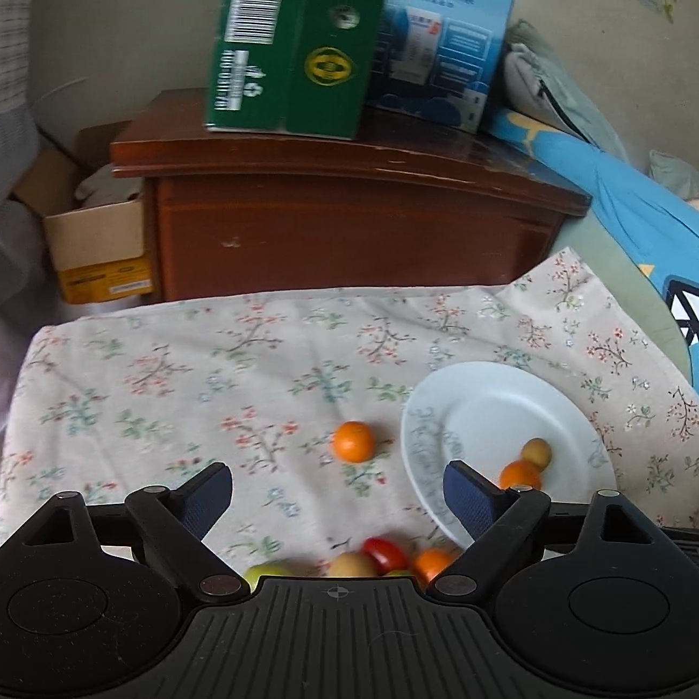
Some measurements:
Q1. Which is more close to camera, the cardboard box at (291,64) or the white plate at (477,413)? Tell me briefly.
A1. Closer: the cardboard box

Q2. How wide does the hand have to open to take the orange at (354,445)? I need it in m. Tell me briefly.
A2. roughly 0.030 m

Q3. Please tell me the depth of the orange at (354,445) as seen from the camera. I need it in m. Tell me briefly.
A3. Somewhere near 0.271 m.

